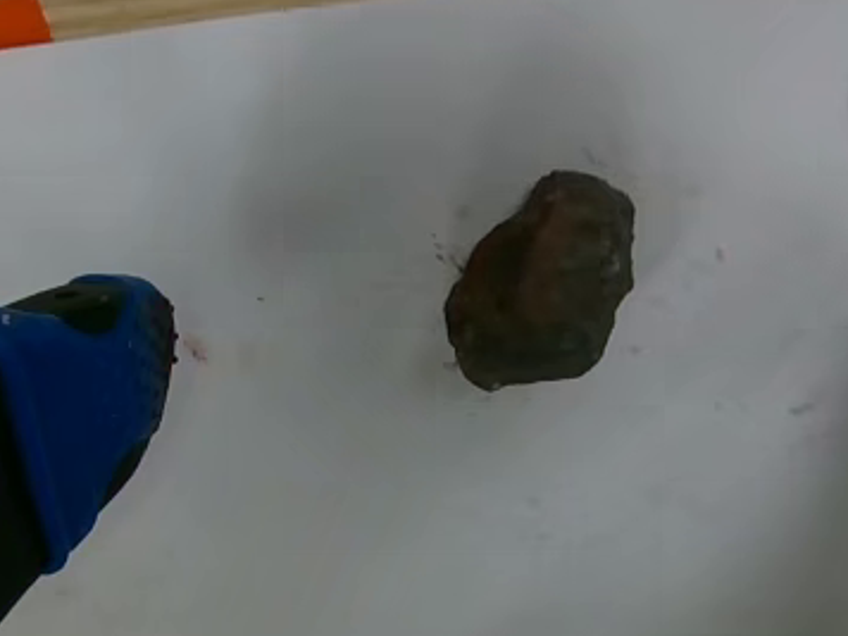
Judging from the image, the dark mineral is about 29 mm long.
The photo places the dark mineral at a depth of 109 mm.
